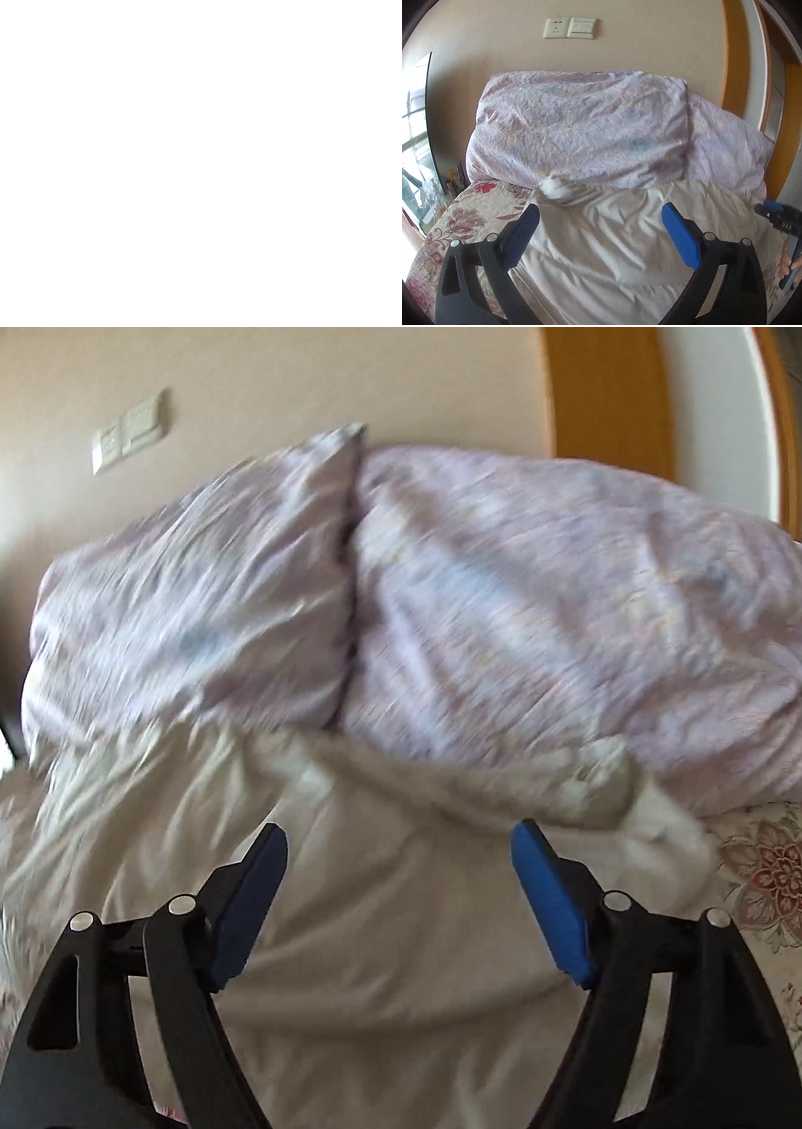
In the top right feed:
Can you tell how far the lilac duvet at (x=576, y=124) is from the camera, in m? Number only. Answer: 0.354
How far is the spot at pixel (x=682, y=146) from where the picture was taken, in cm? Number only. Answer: 36.7
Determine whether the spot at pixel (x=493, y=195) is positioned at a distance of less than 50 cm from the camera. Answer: Yep
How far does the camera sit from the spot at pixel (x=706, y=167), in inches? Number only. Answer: 14.5
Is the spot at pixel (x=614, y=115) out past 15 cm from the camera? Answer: Yep
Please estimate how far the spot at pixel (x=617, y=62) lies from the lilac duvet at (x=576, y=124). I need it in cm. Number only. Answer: 25.6
